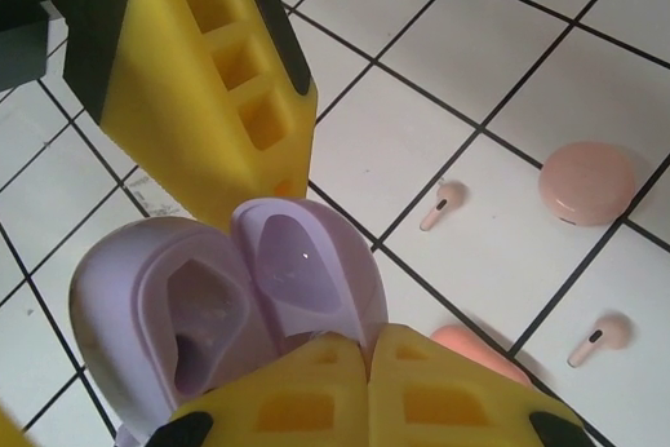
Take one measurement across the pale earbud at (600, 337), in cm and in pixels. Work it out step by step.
Real size ≈ 3.1 cm
Edges: (576, 347), (630, 325)
Size in pixels = √((630 − 576)² + (347 − 325)²) = 58 px
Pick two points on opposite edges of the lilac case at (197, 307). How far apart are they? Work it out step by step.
Real size ≈ 5.0 cm
Edges: (83, 353), (363, 241)
Size in pixels = √((363 − 83)² + (353 − 241)²) = 302 px
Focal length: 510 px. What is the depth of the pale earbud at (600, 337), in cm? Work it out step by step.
Distance = focal length × real size ÷ size in pixels = 510 × 3.1 ÷ 58 = 27.3 cm
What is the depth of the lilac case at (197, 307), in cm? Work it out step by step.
Distance = focal length × real size ÷ size in pixels = 510 × 5.0 ÷ 302 = 8.4 cm
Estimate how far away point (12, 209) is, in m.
0.43
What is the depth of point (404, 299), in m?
0.30
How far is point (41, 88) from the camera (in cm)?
48.9
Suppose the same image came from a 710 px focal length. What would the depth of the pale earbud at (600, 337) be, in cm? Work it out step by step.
Distance = focal length × real size ÷ size in pixels = 710 × 3.1 ÷ 58 = 37.9 cm
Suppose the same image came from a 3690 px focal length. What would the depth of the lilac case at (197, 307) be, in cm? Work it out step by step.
Distance = focal length × real size ÷ size in pixels = 3690 × 5.0 ÷ 302 = 61.1 cm
